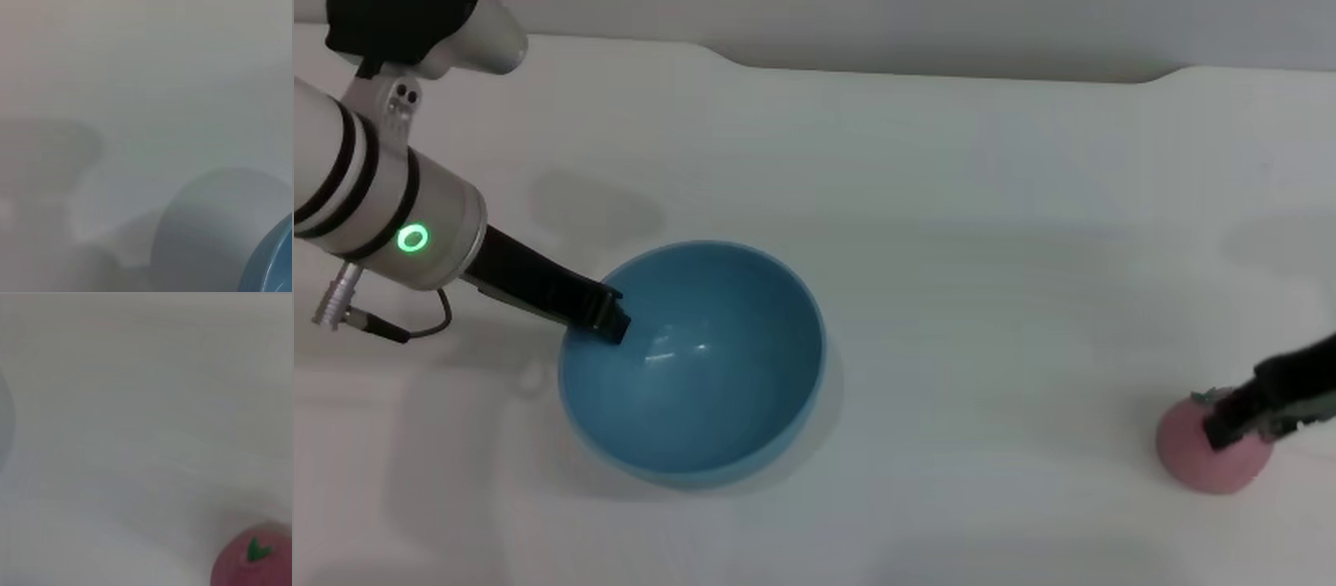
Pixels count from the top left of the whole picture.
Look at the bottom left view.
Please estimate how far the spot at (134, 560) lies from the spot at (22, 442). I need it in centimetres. 13.9 cm
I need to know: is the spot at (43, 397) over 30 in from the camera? no
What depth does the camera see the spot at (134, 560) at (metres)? 0.280 m
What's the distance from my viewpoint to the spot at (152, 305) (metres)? 0.296 m
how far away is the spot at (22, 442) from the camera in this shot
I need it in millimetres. 324 mm
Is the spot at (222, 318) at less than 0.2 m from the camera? no
